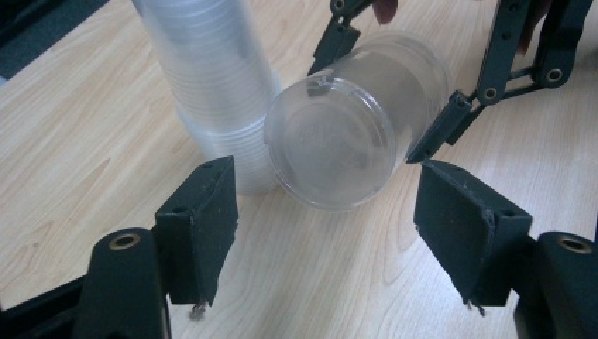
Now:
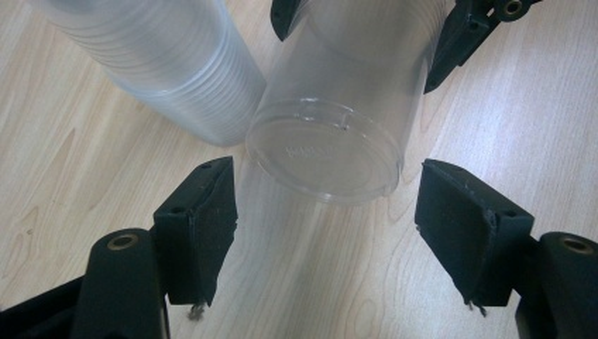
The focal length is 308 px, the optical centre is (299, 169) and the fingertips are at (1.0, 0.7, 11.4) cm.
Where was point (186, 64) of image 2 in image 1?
[238, 117]
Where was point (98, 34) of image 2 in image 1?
[185, 73]
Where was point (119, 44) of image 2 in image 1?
[197, 85]
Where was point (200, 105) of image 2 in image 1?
[236, 152]
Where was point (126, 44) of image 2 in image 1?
[202, 87]
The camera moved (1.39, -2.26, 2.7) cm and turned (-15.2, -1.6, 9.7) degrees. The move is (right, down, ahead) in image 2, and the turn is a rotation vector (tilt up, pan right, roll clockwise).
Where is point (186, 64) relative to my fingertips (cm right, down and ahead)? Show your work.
Match in image 1: (238, 117)
Lens distortion: small
Corrected for the turn = (238, 117) rotated by (15.2, 1.6, -9.7) degrees = (227, 39)
Parallax in x = 227 - 186 = 41 px
Pixels from centre = 227 - 299 = -72 px
Depth = (focal length * move right - pixels from centre * move ahead) / parallax = (308 * 1.39 - (-72) * 2.7) / 41 = (428.12 - (-194.4)) / 41 = 622.52 / 41 = 15.2 cm
Right of the camera = (x - centre x) * depth / focal length = (186 - 299) * 15.2 / 308 = -5.6 cm
Down from the camera = (y - centre y) * depth / focal length = (64 - 169) * 15.2 / 308 = -5.2 cm
From the fingertips = (right, down, depth) - fingertips = (-5.6, -5.2, 15.2) - (1.0, 0.7, 11.4) = (-6.6, -5.9, 3.8) cm
Would the fingertips close on that exact spot? no
